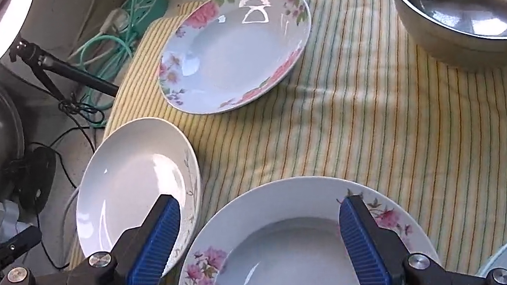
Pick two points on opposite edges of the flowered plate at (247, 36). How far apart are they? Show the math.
Actual size: about 17.8 cm
Opposite edges: (163, 94), (305, 3)
Apparent size = sqrt((305 - 163)^2 + (94 - 3)^2) = 169 px
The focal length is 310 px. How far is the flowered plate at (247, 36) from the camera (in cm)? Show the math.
Distance from the camera = focal length * actual size / apparent size = 310 * 17.8 / 169 = 32.7 cm
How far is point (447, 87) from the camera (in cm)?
22.6
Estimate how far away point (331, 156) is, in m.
0.249
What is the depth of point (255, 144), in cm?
28.0
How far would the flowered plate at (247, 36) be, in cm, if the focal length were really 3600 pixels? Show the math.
Distance from the camera = focal length * actual size / apparent size = 3600 * 17.8 / 169 = 379.2 cm
